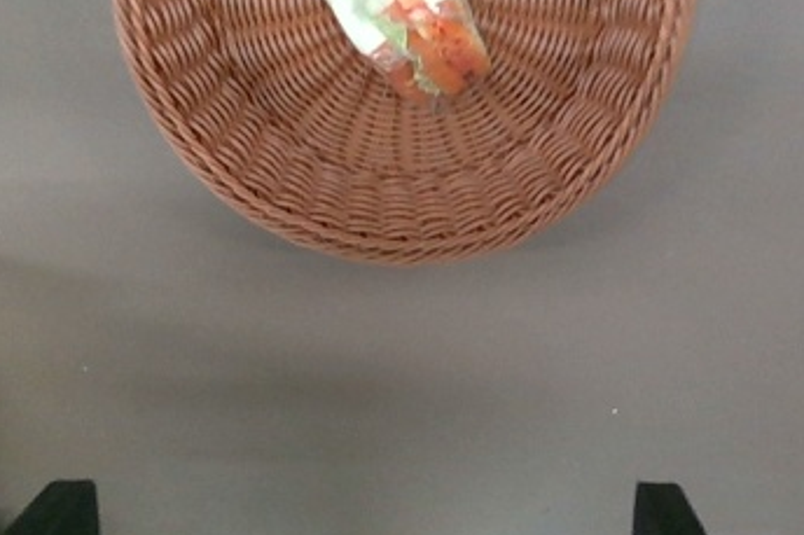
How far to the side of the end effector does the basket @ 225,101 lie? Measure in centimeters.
Approximately 10.6 cm left.
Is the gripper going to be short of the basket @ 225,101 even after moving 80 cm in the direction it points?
no
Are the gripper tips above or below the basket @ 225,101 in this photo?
In the photo, the gripper tips are below the basket @ 225,101.
